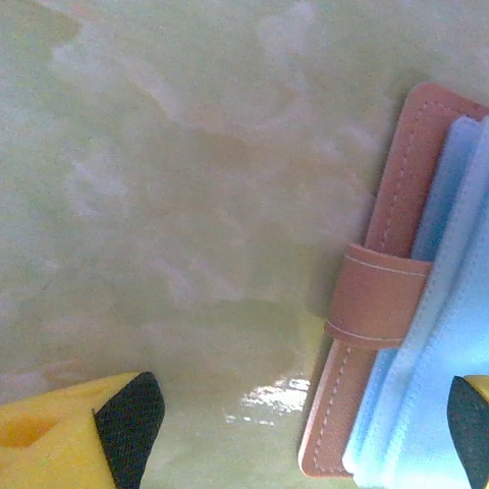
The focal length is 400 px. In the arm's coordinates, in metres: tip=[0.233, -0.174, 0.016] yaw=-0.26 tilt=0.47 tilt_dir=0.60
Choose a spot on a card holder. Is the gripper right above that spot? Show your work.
Card holder: pixel (380, 306)
Going straight down, the gripper lands at: (296, 357)
Error right in the picture ≈ 0.016 m
Error up in the picture ≈ 0.016 m
Picture right, in the arm's axes = (cos(yaw), sin(yaw)) = (cos(-0.26), sin(-0.26)) = (0.966, -0.257)
Picture up, in the arm's axes = (-sin(yaw), cos(yaw)) = (0.257, 0.966)
Move = error right × picture right + error up × picture up = 0.016 × (0.966, -0.257) + 0.016 × (0.257, 0.966) = (0.020, 0.011) m
Target = tip + move = (0.233, -0.174) + (0.020, 0.011) = (0.253, -0.163) m
Distance to move = √(0.020² + 0.011²) = 0.023 m
Lined up (within 0.02 m)? 0.023 ≥ 0.02, so no
